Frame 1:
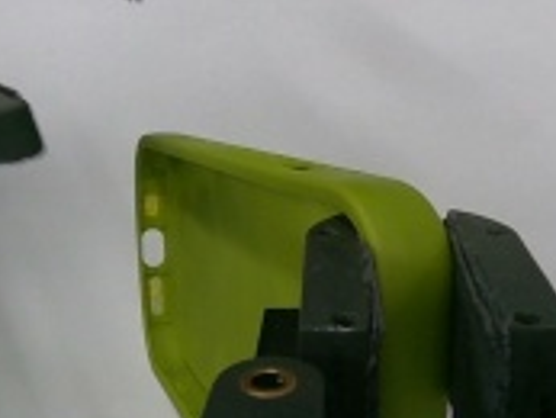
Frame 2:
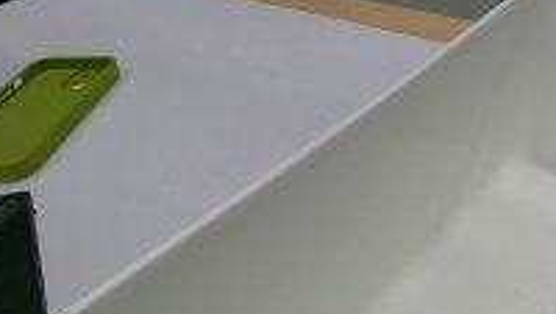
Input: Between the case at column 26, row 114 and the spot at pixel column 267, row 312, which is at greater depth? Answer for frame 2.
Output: the case at column 26, row 114
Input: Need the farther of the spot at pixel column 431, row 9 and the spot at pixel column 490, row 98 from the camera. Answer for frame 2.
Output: the spot at pixel column 431, row 9
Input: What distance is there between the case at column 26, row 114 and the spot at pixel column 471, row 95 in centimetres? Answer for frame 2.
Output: roughly 31.0 cm
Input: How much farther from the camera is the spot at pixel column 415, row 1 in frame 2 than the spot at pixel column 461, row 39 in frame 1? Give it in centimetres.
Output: 129.3 cm
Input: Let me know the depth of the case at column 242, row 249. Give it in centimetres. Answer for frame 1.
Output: roughly 17.1 cm
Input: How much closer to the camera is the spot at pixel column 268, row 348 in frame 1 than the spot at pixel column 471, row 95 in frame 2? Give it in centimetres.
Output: 17.8 cm
